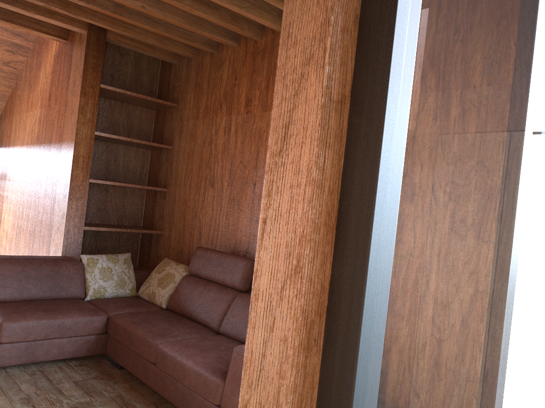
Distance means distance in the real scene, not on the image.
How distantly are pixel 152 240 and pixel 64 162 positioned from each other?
40.5 inches

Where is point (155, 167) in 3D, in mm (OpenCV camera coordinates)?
(-1167, -370, 4403)

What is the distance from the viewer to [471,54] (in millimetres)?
559

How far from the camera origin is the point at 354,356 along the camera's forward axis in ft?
2.00

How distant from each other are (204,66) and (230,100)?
0.53 metres

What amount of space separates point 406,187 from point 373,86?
0.14 metres

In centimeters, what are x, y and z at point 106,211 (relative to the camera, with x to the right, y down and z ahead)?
(-156, 4, 425)

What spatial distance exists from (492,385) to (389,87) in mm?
373

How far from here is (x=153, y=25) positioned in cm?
342

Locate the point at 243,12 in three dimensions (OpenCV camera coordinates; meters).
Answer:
(-0.23, -1.22, 2.96)

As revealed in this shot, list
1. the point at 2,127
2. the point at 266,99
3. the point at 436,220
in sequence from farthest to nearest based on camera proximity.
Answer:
the point at 2,127 > the point at 266,99 > the point at 436,220

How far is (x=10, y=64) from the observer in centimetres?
487

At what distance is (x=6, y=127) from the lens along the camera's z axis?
5255 millimetres

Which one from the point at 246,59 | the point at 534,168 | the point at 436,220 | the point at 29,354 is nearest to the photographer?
the point at 534,168

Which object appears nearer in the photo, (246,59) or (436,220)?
(436,220)

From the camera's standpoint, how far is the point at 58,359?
2.84 m

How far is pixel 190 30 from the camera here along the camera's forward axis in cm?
338

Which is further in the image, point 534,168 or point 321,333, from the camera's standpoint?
point 321,333

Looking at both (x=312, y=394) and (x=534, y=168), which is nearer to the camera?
(x=534, y=168)

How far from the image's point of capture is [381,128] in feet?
2.00

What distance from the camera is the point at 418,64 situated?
61 cm

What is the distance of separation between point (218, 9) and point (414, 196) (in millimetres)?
2905

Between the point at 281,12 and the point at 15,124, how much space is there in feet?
11.1
